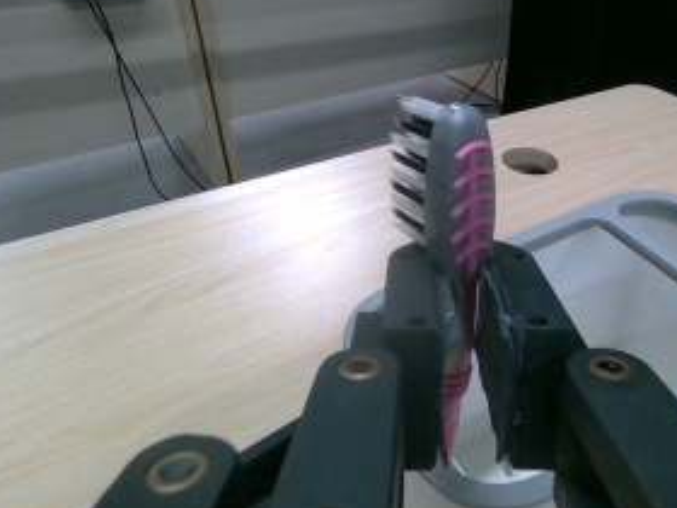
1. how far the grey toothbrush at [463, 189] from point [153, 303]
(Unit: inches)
10.9 in
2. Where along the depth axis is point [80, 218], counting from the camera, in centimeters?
153.1 cm
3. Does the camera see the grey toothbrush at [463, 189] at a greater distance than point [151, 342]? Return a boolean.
false
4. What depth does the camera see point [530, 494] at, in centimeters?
11.0 cm
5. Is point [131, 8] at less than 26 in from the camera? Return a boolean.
false
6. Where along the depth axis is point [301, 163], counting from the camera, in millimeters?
1739 mm
